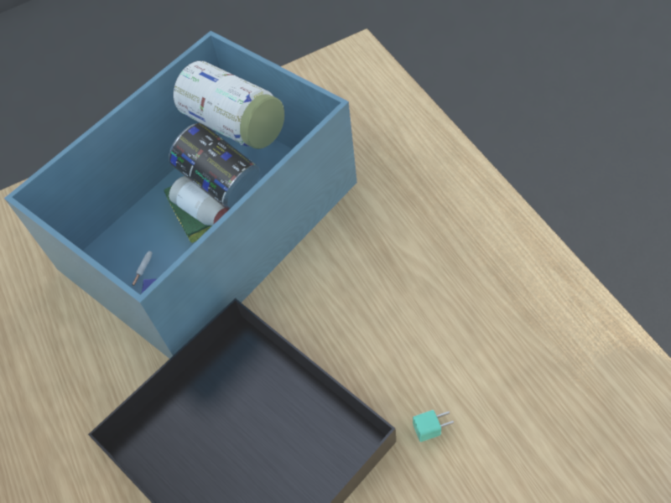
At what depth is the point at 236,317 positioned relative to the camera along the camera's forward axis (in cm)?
99.8

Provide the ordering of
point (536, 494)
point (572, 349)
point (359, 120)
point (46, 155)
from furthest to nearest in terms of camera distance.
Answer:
1. point (46, 155)
2. point (359, 120)
3. point (572, 349)
4. point (536, 494)

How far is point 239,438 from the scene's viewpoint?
0.910 meters

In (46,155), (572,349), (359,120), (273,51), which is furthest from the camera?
(273,51)

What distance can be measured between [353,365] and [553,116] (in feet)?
5.349

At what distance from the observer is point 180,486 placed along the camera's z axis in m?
0.883

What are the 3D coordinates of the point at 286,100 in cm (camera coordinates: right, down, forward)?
(-7.1, -21.9, 107.3)

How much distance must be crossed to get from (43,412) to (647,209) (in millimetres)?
1739

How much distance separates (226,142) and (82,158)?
7.65 inches

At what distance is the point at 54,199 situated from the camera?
100.0 centimetres

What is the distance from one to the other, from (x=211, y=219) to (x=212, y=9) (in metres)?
1.969

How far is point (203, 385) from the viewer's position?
95.5cm

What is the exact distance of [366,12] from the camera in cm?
269.5

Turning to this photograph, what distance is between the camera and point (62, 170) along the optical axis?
98.7cm

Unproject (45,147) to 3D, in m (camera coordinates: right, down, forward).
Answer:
(-0.962, -0.347, 2.458)

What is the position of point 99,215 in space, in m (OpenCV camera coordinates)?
(-0.346, -0.053, 1.085)

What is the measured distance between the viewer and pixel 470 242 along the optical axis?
1044mm

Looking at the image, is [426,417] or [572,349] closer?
[426,417]

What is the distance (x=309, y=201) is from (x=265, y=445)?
0.337m

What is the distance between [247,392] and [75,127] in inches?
72.08

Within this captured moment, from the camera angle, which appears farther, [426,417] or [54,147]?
[54,147]

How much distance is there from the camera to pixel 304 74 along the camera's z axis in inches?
49.85

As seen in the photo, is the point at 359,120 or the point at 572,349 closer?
the point at 572,349
